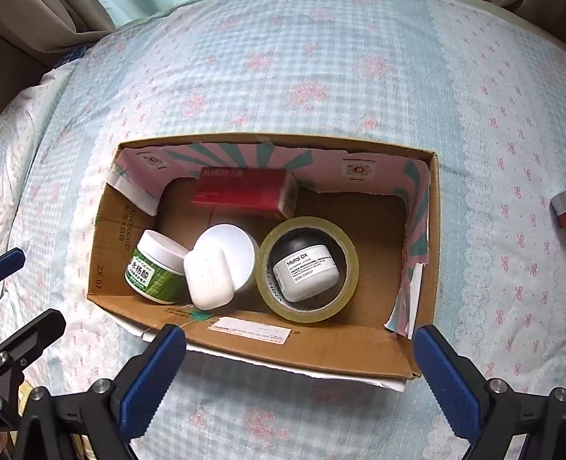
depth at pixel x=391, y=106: 290 mm.
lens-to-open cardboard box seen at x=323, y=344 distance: 196 mm.
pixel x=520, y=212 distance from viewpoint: 228 mm.
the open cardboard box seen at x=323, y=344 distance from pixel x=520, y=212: 280 mm.
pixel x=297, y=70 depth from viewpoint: 332 mm.
